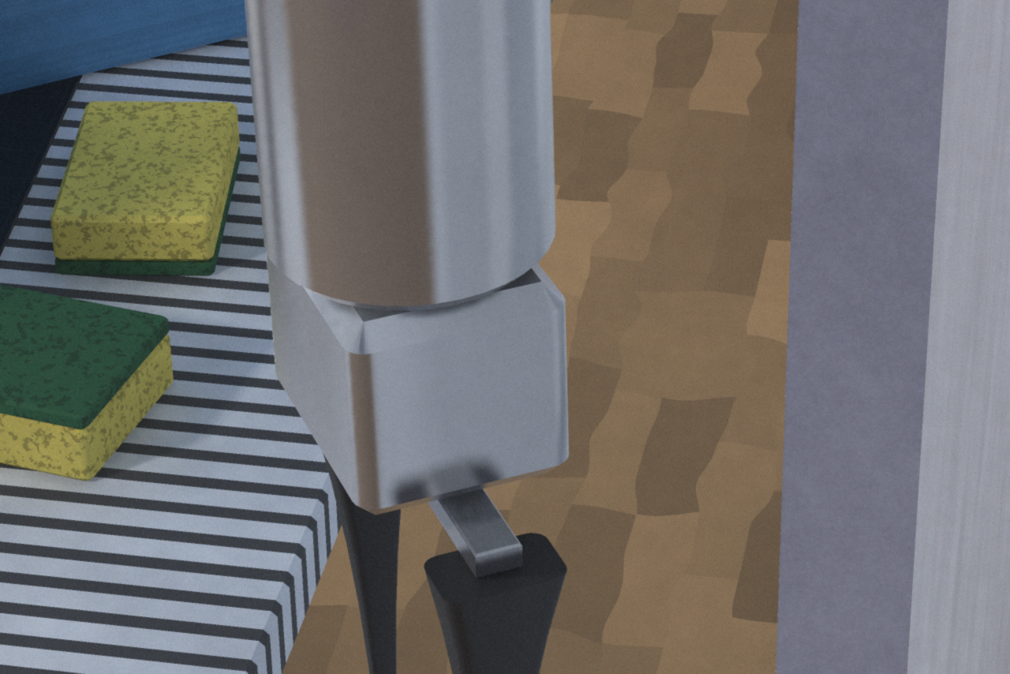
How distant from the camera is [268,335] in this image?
1194 millimetres

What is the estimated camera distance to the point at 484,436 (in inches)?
26.06

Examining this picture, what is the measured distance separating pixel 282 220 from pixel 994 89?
0.147 meters

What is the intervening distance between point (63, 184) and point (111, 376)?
0.142m

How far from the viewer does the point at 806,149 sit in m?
0.454

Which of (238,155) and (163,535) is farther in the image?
(238,155)

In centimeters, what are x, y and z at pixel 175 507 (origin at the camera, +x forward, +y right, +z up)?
(110.4, -11.1, -5.7)

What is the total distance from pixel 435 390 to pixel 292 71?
73mm

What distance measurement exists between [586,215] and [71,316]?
5.609 feet

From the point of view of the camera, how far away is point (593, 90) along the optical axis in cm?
303.8

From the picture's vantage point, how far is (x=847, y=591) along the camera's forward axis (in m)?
0.493

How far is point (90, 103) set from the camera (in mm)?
1292

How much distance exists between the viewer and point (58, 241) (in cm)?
122.4

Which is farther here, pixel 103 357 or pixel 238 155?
pixel 238 155

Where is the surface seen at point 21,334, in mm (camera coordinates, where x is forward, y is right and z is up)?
(1146, -169, 1)

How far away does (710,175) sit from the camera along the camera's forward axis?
290.1 centimetres

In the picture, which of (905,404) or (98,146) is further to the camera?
(98,146)

